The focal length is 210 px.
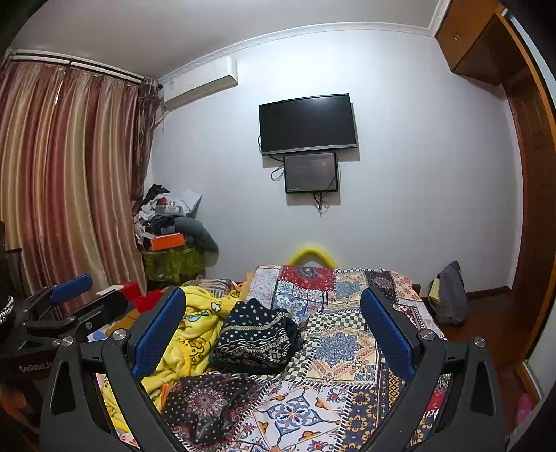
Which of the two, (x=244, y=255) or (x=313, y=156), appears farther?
(x=244, y=255)

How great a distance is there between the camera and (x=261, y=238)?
170.8cm

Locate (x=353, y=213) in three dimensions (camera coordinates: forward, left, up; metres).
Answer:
(1.456, -0.594, 0.126)

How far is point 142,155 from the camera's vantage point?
68.95 inches

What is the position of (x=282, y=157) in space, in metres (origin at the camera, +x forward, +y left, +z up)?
(1.538, -0.089, 0.550)

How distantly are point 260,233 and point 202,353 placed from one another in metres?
1.236

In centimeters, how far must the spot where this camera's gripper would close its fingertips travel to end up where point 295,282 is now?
74.7

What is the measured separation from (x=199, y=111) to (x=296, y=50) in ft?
3.387

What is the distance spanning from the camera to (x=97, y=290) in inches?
47.10

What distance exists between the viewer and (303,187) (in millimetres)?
1468

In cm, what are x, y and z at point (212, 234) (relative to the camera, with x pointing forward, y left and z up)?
(184.1, 51.0, -2.9)

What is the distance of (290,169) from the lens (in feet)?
4.836

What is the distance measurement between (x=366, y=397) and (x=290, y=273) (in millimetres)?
622

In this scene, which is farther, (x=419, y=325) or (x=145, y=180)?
(x=145, y=180)

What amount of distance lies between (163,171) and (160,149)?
0.820 ft

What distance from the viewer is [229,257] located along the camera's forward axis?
182.8 centimetres

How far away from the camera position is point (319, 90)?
1352mm

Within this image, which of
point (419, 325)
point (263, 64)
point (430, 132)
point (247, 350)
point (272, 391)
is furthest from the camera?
point (263, 64)

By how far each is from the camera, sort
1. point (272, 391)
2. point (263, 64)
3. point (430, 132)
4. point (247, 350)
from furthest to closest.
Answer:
1. point (263, 64)
2. point (430, 132)
3. point (247, 350)
4. point (272, 391)

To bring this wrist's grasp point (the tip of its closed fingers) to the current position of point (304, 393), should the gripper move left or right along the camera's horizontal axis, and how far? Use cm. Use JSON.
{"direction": "right", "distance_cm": 6.9}

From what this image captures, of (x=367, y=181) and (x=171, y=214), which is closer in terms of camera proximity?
(x=367, y=181)

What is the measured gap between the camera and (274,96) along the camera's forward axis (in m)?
1.468

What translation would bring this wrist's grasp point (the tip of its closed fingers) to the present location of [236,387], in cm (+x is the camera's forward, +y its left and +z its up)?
(27.6, 8.2, -33.2)

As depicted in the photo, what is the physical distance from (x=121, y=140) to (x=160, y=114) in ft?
1.847

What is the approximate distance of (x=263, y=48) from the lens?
4.594 ft

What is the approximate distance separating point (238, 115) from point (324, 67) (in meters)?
0.816

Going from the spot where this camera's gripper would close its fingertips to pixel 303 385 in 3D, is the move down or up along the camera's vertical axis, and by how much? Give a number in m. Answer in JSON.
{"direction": "down", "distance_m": 0.301}
